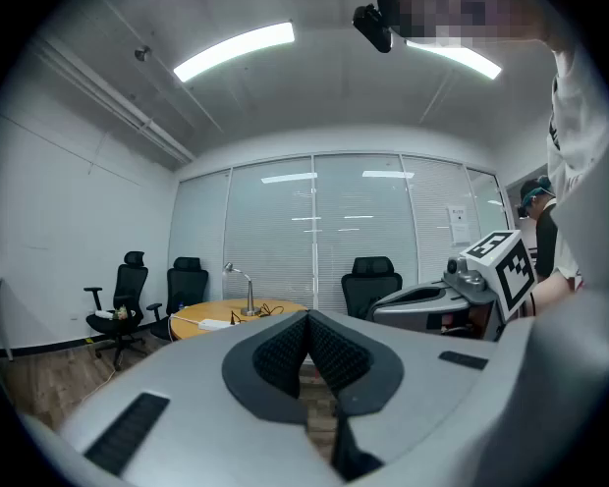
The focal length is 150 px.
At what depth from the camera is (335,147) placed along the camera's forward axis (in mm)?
1587

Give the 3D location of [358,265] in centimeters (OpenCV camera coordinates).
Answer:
(45.5, 19.0, 121.0)

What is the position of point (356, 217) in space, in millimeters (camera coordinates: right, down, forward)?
(531, -268, 1458)

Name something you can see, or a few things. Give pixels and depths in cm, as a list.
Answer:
- lamp (250, 302): 101.5 cm

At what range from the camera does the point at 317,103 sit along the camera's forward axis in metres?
1.69

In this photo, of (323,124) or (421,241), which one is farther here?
(323,124)

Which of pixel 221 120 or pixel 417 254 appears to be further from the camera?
pixel 221 120

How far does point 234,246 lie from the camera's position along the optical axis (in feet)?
5.34

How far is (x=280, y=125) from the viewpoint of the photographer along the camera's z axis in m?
1.74

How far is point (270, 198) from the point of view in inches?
63.93

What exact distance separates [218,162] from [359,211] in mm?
2055

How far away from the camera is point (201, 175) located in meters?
1.83

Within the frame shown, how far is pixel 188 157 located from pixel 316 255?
252.4 cm

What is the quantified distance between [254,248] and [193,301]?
0.99 metres

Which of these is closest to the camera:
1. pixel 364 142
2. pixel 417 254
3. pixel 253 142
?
pixel 417 254

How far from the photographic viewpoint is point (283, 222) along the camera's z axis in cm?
156.9

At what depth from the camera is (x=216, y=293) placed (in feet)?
5.29

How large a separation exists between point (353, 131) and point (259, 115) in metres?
1.47
